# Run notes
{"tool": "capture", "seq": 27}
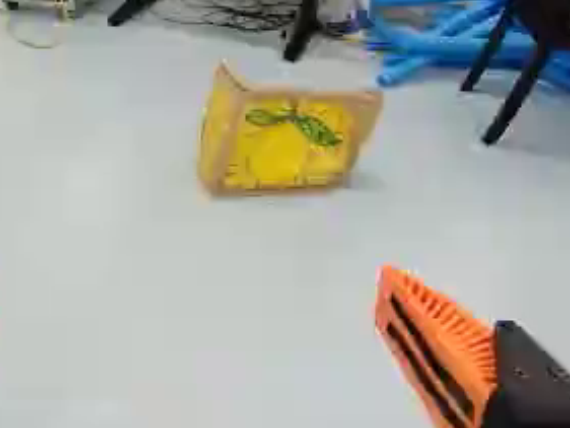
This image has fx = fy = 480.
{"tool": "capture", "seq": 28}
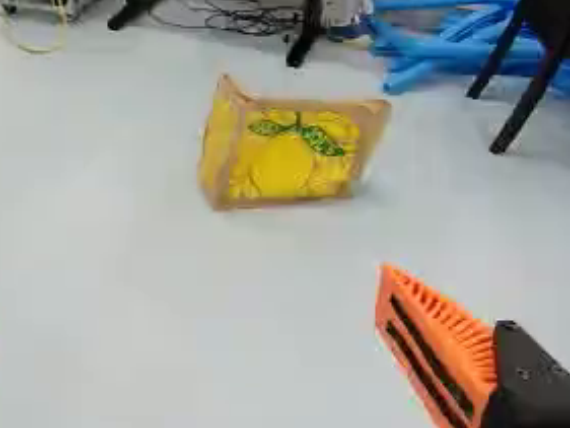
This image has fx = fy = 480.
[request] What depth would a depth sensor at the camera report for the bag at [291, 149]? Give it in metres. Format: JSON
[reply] {"result_m": 1.36}
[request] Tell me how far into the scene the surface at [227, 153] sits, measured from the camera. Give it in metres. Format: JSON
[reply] {"result_m": 1.27}
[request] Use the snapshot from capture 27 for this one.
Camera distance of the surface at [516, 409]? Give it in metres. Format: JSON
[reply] {"result_m": 0.13}
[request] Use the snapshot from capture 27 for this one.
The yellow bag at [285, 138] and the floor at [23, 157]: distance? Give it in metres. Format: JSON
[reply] {"result_m": 0.83}
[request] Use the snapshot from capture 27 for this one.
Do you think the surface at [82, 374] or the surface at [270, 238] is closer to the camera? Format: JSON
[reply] {"result": "surface at [82, 374]"}
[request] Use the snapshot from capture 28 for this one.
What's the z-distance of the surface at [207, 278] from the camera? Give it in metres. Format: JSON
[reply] {"result_m": 1.21}
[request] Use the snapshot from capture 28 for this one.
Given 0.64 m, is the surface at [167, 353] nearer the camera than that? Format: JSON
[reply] {"result": false}
